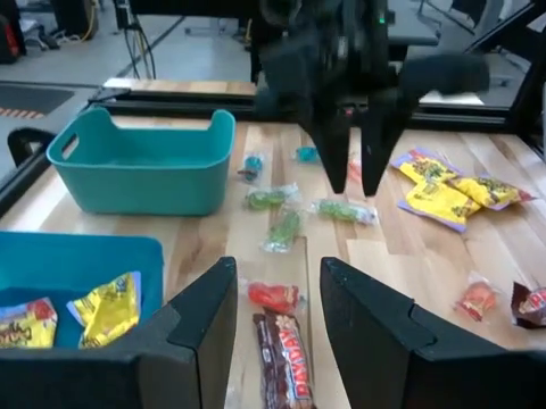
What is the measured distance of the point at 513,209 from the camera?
47.7cm

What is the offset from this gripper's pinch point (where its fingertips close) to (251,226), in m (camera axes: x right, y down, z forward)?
(-0.027, 0.005, 0.314)

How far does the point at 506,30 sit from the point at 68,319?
26.35 inches

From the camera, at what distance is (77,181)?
38.1 cm

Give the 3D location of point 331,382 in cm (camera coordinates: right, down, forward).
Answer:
(4.5, 13.9, 28.9)

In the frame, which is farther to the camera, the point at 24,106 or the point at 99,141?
the point at 24,106

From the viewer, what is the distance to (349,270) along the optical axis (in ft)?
0.31

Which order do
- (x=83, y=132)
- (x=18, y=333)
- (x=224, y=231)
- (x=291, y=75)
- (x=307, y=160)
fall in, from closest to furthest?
(x=291, y=75)
(x=18, y=333)
(x=224, y=231)
(x=83, y=132)
(x=307, y=160)

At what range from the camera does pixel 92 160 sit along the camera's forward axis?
1.548 ft

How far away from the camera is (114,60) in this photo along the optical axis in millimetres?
3387

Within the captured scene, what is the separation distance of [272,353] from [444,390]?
0.25 m

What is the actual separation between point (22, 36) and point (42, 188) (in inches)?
153.88

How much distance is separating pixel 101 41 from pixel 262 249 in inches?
170.37

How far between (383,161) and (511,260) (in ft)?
0.70

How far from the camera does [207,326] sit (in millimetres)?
65

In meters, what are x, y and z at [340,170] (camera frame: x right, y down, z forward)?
(0.059, -0.030, 0.335)

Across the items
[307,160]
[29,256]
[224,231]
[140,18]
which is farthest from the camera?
[140,18]

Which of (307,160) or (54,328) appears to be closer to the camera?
(54,328)

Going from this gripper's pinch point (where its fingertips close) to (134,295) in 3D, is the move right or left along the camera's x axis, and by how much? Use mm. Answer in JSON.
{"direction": "left", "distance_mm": 123}

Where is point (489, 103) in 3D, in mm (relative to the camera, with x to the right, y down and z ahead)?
(390, -182, 692)

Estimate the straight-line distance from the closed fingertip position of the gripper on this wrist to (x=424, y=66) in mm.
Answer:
190

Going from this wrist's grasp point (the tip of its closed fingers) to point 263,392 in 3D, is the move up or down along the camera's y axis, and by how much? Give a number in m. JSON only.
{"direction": "down", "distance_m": 0.123}

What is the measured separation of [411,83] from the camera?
0.24m

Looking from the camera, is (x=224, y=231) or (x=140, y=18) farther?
(x=140, y=18)

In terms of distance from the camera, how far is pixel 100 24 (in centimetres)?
427.6

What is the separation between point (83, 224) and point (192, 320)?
40.0 cm

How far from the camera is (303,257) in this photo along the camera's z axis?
1.284ft
